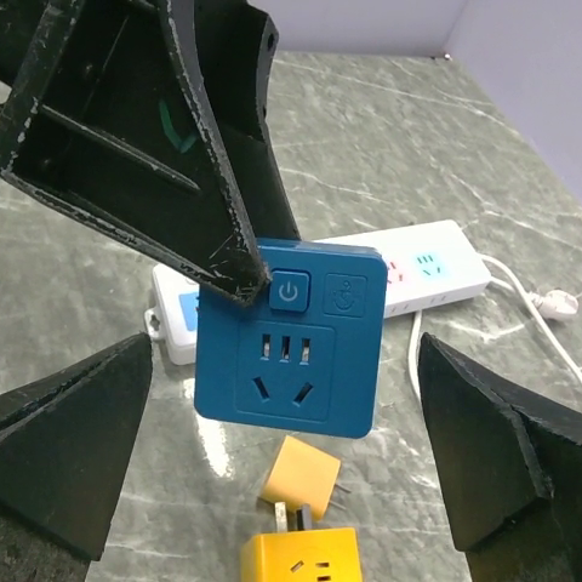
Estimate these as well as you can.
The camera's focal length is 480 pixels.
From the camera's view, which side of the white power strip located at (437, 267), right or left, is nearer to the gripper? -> left
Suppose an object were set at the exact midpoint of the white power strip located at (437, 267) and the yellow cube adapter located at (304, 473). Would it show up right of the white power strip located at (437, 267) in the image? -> no
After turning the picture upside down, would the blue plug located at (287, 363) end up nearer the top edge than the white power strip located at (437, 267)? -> yes
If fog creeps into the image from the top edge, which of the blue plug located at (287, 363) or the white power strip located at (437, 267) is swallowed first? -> the white power strip
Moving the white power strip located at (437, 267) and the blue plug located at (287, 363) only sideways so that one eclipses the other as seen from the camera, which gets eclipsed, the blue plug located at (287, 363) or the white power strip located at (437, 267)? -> the white power strip
